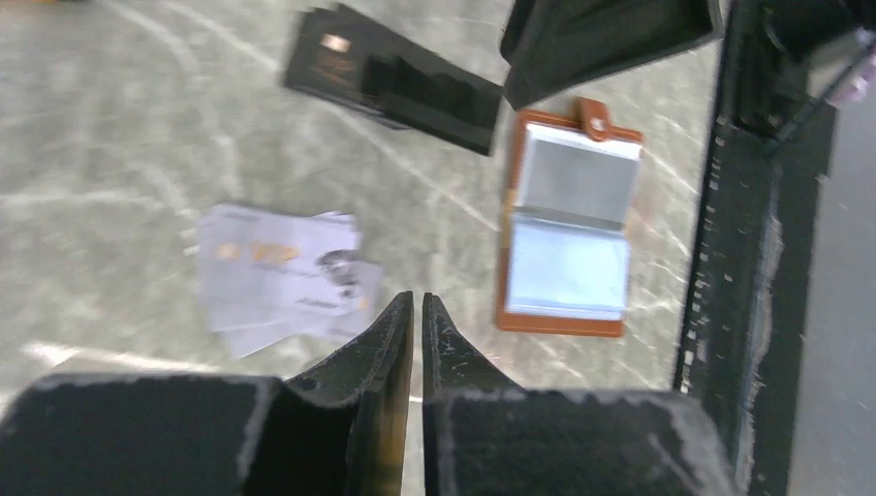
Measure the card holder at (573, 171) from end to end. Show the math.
Physical size ≈ 17.0 cm
Edge pixels: (556, 333), (580, 98)
Apparent size = √((580 − 556)² + (333 − 98)²) = 236 px
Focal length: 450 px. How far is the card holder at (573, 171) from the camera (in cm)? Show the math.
Depth = focal length × physical size / apparent size = 450 × 17.0 / 236 = 32.4 cm
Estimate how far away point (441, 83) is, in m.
0.309
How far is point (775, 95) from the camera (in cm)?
38.0
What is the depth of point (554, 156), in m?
0.317
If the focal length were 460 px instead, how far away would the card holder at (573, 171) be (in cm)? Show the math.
Depth = focal length × physical size / apparent size = 460 × 17.0 / 236 = 33.1 cm
